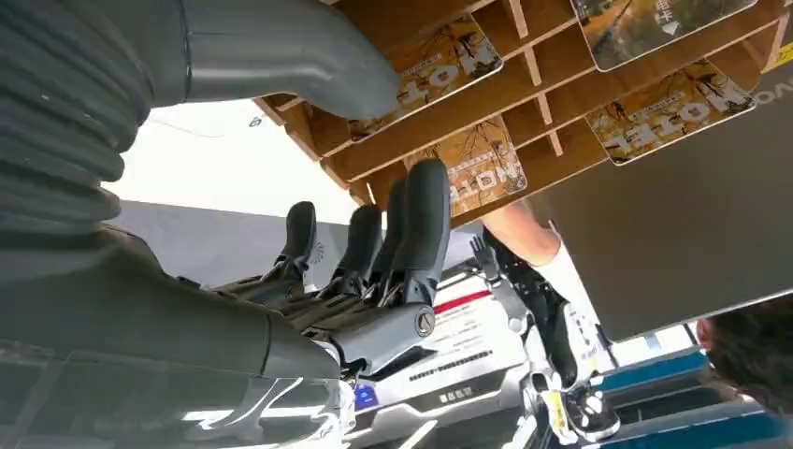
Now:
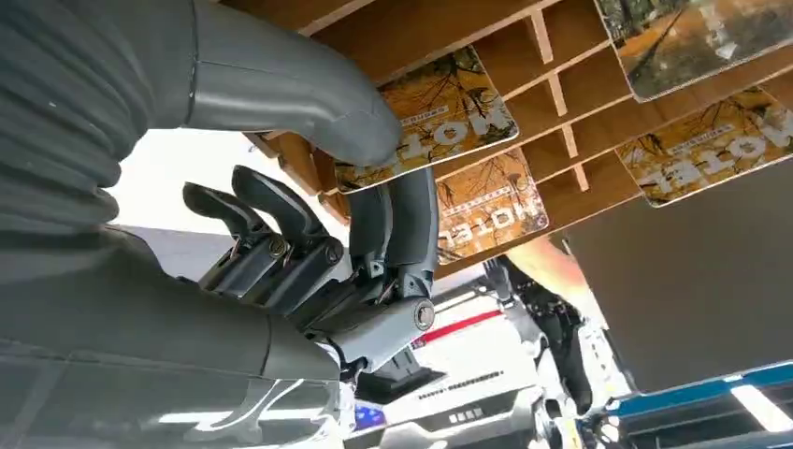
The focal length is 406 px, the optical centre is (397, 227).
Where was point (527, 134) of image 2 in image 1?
[507, 102]
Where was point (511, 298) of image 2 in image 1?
[499, 277]
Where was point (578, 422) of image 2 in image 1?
[563, 395]
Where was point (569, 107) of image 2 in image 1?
[543, 77]
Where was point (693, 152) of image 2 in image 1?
[650, 117]
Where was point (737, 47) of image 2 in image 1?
[679, 25]
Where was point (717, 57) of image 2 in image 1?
[664, 33]
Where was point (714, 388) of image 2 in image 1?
[693, 362]
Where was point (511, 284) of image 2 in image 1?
[498, 264]
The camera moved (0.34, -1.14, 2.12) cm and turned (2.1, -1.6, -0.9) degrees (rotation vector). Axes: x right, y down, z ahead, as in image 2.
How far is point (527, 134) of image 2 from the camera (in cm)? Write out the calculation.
In image 1: (507, 102)
Lens distortion: small
Without the rotation = (507, 102) rotated by (-2.1, 1.6, 0.9) degrees = (520, 119)
Shift in y = 119 - 134 = -15 px
Pixels from centre = 119 - 227 = -108 px
Depth = (focal length · move down - pixels from centre · move ahead) / shift = (406 · (-1.14) - (-108) · 2.12) / (-15) = (-462.84 - (-228.96)) / (-15) = -233.88 / (-15) = 15.6 cm
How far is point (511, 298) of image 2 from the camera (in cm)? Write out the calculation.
In image 1: (499, 277)
Lens distortion: small
Without the rotation = (499, 277) rotated by (-2.1, 1.6, 0.9) degrees = (511, 294)
Shift in y = 294 - 298 = -4 px, too small to triangulate
Estimated depth ≈ 187.5 cm
